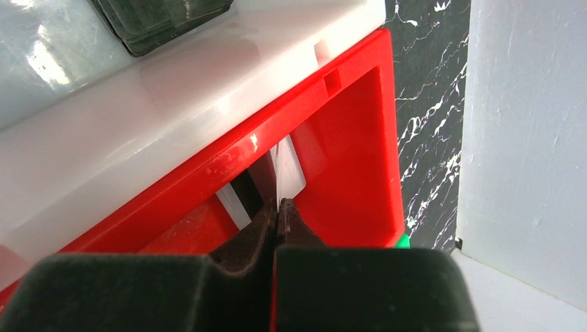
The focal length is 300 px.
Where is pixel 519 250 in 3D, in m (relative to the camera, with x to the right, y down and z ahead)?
(0.403, 0.146, 0.530)

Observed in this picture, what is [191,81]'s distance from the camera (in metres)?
0.079

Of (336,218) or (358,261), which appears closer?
(358,261)

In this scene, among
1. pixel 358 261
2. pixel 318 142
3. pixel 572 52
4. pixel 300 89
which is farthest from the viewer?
pixel 572 52

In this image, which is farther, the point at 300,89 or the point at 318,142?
the point at 318,142

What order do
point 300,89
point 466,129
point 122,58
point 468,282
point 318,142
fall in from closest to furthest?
point 300,89
point 122,58
point 318,142
point 466,129
point 468,282

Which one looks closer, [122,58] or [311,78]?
[311,78]

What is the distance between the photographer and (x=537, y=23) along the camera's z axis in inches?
12.55

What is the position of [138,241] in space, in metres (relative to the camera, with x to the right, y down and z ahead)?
(-0.035, 0.016, 0.067)

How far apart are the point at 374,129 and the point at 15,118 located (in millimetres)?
133

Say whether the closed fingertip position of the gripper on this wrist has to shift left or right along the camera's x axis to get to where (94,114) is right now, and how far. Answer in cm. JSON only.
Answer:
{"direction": "left", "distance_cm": 4.8}

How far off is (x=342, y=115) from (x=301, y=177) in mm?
70

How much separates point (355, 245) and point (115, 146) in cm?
13.5

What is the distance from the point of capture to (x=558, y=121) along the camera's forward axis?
36.3 cm

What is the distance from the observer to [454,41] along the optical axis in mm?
323

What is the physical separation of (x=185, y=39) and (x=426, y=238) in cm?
45.0

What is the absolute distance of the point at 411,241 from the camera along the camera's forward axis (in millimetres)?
420

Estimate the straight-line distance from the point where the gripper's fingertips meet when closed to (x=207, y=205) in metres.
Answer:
0.042

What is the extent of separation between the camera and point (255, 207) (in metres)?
0.183

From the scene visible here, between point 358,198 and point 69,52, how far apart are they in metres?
0.145

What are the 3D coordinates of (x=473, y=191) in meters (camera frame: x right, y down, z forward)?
(0.315, 0.039, 0.522)

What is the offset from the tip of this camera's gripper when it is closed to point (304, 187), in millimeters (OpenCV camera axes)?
(15, -5, 54)

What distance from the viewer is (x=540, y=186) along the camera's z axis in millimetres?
430

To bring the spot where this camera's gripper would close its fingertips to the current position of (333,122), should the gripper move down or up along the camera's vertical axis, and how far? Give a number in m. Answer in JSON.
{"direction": "up", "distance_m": 0.040}

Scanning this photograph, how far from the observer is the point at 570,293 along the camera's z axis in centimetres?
50.7

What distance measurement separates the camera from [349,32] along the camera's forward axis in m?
0.093

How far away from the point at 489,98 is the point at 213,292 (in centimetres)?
47.0
